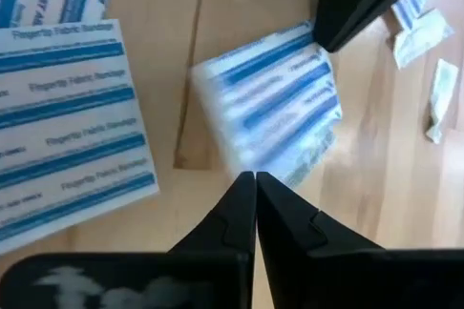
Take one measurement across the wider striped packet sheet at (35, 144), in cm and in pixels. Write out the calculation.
True size ≈ 6.4 cm
Opposite edges: (7, 29), (57, 230)
Size in the image = √((57 − 7)² + (230 − 29)²) = 207 px
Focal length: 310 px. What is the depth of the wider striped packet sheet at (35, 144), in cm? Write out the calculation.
Depth = focal length × true size ÷ size in the image = 310 × 6.4 ÷ 207 = 9.6 cm
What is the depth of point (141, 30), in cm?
11.3
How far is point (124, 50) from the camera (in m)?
0.109
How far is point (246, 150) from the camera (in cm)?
13.7
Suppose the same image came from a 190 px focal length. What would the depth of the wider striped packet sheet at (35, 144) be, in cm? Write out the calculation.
Depth = focal length × true size ÷ size in the image = 190 × 6.4 ÷ 207 = 5.9 cm
